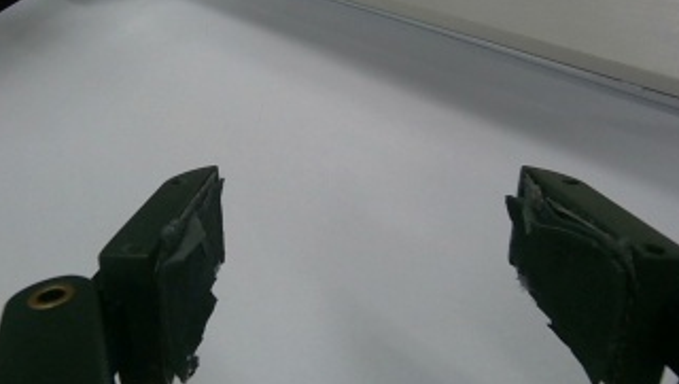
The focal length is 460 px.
Input: I wonder if the surface at (51, 47) is further away from the camera than the surface at (389, 276). Format: JSON
Output: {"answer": true}
Input: What's the distance to the surface at (446, 317) from the camera position in mm? Format: JSON
Output: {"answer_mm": 179}
Input: How far is the surface at (571, 9) from me, looking through this camera in mm? Format: JSON
Output: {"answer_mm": 234}
